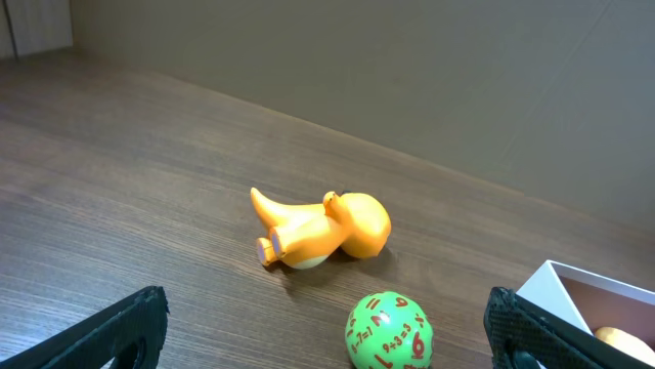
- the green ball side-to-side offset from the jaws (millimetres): right 41
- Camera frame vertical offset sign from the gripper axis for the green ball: down
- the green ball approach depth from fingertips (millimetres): 91
